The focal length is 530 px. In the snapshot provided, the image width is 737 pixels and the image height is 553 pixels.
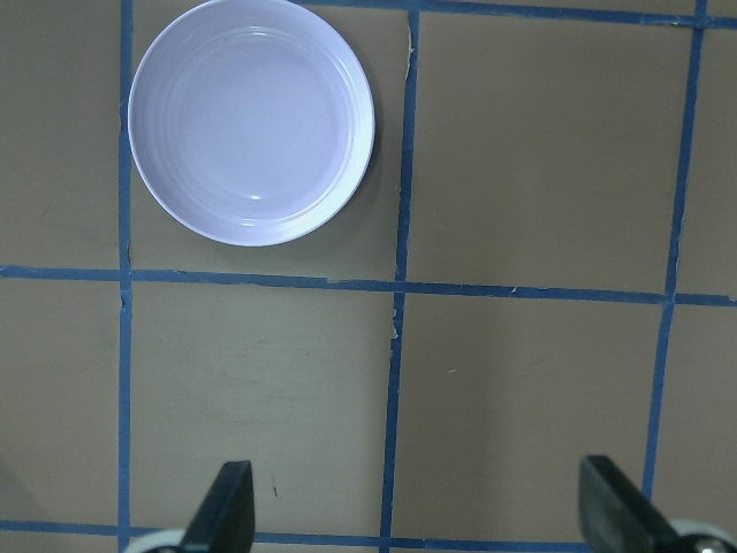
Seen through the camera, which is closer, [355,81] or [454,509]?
[355,81]

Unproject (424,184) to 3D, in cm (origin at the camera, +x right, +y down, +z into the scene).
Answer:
(4.6, -8.2, 46.9)

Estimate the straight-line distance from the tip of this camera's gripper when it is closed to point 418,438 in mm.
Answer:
345

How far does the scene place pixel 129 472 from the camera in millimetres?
493

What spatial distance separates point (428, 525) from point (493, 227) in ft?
0.930

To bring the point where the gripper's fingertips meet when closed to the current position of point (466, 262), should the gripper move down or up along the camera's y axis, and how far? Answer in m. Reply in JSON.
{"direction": "up", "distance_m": 0.072}

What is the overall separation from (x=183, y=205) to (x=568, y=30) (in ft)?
1.180

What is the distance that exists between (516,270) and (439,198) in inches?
3.70

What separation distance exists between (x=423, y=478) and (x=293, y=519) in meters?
0.127

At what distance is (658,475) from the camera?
0.497 meters

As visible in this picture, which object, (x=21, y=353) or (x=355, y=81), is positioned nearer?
(x=355, y=81)

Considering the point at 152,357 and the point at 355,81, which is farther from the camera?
the point at 152,357

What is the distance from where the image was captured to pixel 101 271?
0.474 meters

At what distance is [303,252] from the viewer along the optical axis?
18.66 inches

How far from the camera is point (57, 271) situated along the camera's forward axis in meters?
0.473

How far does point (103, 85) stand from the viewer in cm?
45.7

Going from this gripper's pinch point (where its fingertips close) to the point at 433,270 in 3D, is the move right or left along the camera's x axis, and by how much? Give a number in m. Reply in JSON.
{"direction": "right", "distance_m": 0.043}

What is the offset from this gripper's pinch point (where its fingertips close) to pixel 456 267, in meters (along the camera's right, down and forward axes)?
(0.063, -0.067, 0.316)

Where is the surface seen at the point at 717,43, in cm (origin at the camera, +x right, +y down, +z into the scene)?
(29.9, -20.3, 45.8)

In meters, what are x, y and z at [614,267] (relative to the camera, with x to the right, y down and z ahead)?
(0.217, -0.010, 0.477)

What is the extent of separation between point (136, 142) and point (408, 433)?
34.5cm

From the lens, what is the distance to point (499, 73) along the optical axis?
18.09 inches

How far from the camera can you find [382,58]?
18.01 inches

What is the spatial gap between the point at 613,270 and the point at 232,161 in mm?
349

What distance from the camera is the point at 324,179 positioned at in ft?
1.513
